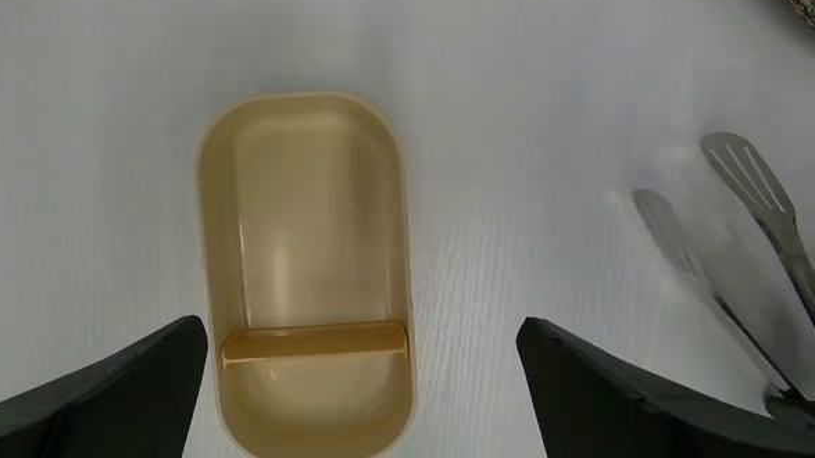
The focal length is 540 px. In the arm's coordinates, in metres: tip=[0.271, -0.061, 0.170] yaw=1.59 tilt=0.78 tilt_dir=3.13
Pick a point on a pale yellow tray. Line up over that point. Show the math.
Pale yellow tray: pixel (301, 188)
Going straight down, the gripper lands at: (360, 273)
Offset right in the image ≈ -0.033 m
Offset up in the image ≈ 0.048 m
Image right, in the arm's axes = (cos(yaw), sin(yaw)) = (cos(1.59), sin(1.59)) = (-0.019, 1.000)
Image up, in the arm's axes = (-sin(yaw), cos(yaw)) = (-1.000, -0.019)
Move = offset right × image right + offset up × image up = -0.033 × (-0.019, 1.000) + 0.048 × (-1.000, -0.019) = (-0.047, -0.034) m
New position = tip + move = (0.271, -0.061) + (-0.047, -0.034) = (0.224, -0.095) m
Length of the move = √((-0.047)² + (-0.034)²) = 0.058 m
Lined up before the move (within 0.02 m)? 0.058 ≥ 0.02, so no
